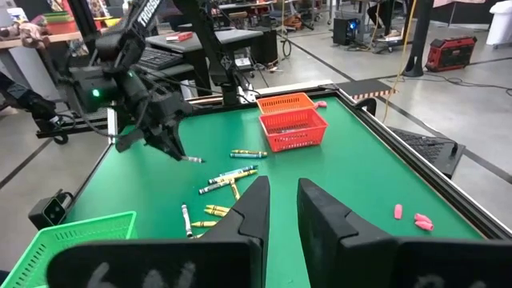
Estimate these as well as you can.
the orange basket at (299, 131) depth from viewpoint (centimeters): 62
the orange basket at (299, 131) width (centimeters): 17
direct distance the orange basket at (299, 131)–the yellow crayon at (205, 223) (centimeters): 30
